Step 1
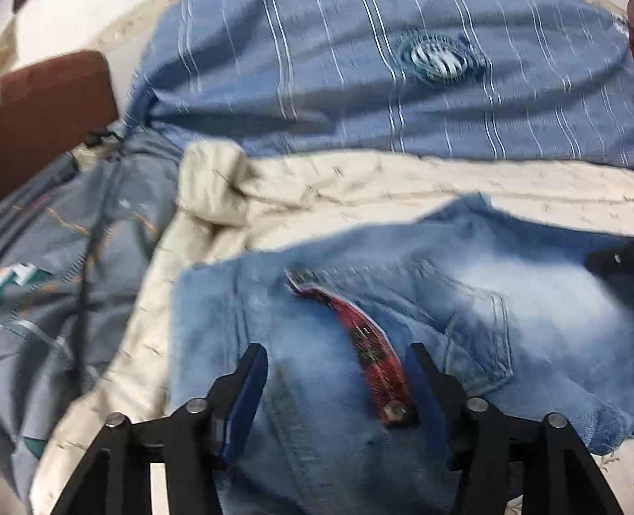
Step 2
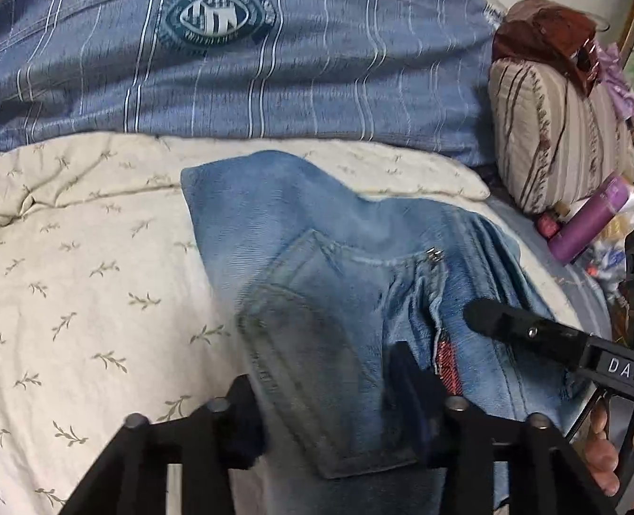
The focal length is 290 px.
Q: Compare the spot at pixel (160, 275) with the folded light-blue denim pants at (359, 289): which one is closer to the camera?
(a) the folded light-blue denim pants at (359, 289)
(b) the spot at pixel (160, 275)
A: a
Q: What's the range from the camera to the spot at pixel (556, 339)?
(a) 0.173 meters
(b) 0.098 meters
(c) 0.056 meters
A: b
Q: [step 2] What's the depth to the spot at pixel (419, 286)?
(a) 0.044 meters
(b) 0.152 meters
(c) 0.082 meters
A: b
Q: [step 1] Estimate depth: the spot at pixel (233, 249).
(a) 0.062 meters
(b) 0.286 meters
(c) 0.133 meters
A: b
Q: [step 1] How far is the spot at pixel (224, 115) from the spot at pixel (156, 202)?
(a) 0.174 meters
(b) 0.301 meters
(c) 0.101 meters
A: a
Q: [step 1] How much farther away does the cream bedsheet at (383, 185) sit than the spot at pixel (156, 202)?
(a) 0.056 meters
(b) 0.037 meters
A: a
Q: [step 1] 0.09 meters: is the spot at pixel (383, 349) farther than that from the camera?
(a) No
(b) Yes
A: b
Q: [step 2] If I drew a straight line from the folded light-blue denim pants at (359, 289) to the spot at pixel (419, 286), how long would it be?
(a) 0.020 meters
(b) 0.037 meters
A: b
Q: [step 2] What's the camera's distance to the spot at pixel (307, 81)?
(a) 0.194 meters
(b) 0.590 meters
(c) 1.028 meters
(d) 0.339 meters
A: d
